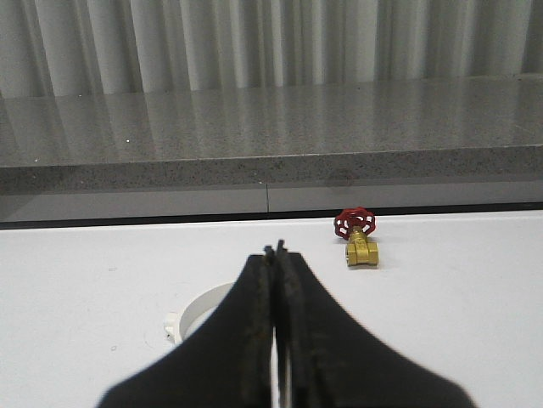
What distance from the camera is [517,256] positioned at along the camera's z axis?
48.1 cm

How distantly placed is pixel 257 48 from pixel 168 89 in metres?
0.27

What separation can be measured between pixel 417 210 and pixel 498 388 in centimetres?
30.0

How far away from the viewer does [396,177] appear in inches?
22.52

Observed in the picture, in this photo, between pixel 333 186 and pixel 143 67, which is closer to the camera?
pixel 333 186

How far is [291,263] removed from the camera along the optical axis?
114mm

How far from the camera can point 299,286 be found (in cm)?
9.8

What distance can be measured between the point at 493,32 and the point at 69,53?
1.09 metres

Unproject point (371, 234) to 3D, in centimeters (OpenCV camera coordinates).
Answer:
(13.0, 6.4, 54.8)

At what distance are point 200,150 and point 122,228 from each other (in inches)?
6.28

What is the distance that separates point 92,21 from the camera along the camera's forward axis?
1.06m

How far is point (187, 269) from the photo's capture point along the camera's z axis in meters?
0.50

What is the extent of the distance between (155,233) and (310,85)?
67.2cm

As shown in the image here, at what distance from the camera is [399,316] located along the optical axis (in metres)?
0.40

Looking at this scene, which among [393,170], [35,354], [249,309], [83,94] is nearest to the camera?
[249,309]

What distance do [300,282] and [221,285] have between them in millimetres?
356

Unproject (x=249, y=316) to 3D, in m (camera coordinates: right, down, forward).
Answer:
(-0.005, 0.027, 0.085)

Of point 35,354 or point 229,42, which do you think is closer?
point 35,354

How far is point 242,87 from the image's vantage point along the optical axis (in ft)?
3.59

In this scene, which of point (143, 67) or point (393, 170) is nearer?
point (393, 170)

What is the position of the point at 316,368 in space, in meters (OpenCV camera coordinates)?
(0.007, 0.029, 0.066)

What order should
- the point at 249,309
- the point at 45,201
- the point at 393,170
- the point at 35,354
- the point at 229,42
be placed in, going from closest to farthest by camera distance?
the point at 249,309, the point at 35,354, the point at 393,170, the point at 45,201, the point at 229,42

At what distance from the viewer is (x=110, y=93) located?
112.9 centimetres
